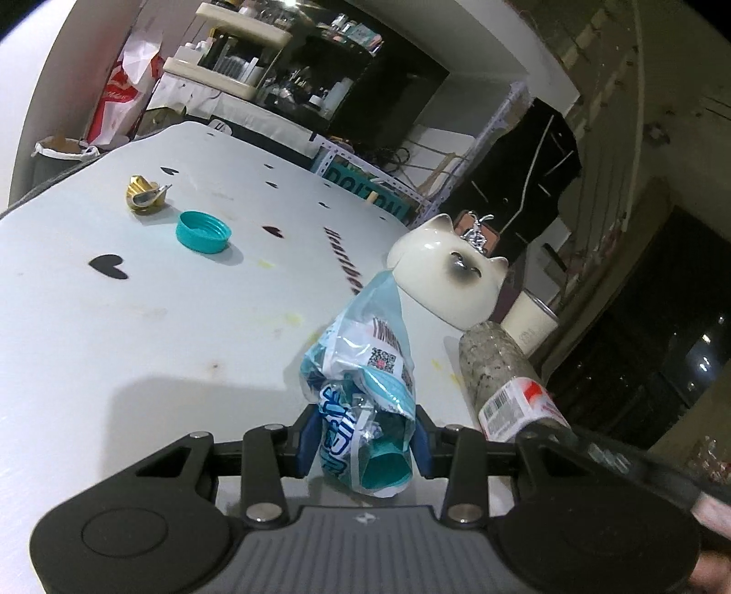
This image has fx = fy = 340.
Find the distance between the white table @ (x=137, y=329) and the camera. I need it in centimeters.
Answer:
15.6 cm
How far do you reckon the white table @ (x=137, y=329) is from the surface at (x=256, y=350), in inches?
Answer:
3.0 in
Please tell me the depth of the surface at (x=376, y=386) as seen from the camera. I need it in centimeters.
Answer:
12.6 cm
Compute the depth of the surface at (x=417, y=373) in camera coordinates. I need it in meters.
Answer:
0.305 m
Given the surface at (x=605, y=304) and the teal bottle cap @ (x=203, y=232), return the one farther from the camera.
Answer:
the surface at (x=605, y=304)
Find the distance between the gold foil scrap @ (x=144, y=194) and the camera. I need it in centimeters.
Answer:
23.0 cm
